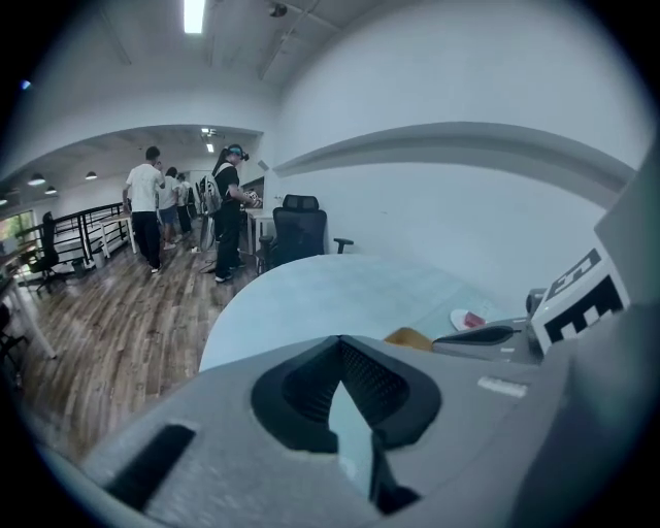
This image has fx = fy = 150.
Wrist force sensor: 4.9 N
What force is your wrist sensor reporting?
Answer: My wrist sensor is reporting 4.9 N.
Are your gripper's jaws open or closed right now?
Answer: They are partly open, with a gap between them.
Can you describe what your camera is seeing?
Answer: A gripper is held over a pale, rounded table in a white-walled room with a wood-look floor, with office chairs and several people standing in the background.
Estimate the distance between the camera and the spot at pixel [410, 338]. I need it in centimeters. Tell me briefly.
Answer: Roughly 29.5cm from the viewpoint.
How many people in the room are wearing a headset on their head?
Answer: Just one
